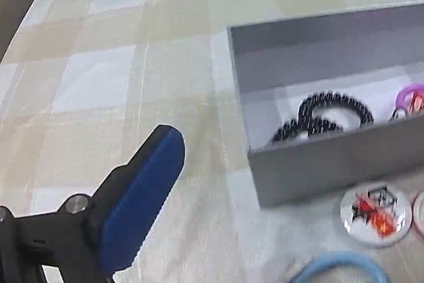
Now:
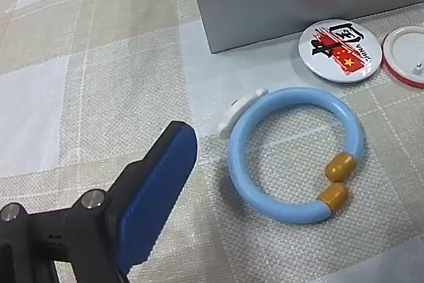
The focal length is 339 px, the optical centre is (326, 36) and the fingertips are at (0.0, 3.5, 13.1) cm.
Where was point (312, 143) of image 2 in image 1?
out of view
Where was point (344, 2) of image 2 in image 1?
[381, 165]
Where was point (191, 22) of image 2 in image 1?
[238, 171]
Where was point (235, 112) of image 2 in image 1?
[289, 278]
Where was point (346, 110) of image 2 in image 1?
[378, 270]
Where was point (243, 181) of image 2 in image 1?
out of view
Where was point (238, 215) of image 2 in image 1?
out of view
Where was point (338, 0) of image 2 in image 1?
[376, 165]
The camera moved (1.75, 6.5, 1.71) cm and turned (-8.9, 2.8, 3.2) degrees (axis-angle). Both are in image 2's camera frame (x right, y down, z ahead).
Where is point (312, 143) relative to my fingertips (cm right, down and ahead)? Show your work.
Same point in image 1: out of view, so can't triangulate
Estimated depth ≈ 13.9 cm
Right of the camera = (x - centre x) × depth / focal length = (312 - 326) × 13.9 / 339 = -0.6 cm
Down from the camera = (y - centre y) × depth / focal length = (143 - 36) × 13.9 / 339 = 4.4 cm
From the fingertips = (right, down, depth) - fingertips = (-0.6, 4.4, 13.9) - (0.0, 3.5, 13.1) = (-0.6, 0.9, 0.8) cm
Would the fingertips close on that exact spot? maybe
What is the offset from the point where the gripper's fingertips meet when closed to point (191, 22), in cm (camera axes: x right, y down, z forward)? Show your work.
Same point in image 1: (238, 171)
Lens distortion: too large to triangulate
Estimated depth ≈ 18.5 cm
Right of the camera ≈ -7.8 cm
Down from the camera ≈ -0.8 cm
From the fingertips = (right, down, depth) - fingertips = (-7.8, -0.8, 18.5) - (0.0, 3.5, 13.1) = (-7.8, -4.3, 5.4) cm
Would the fingertips close on that exact spot? no
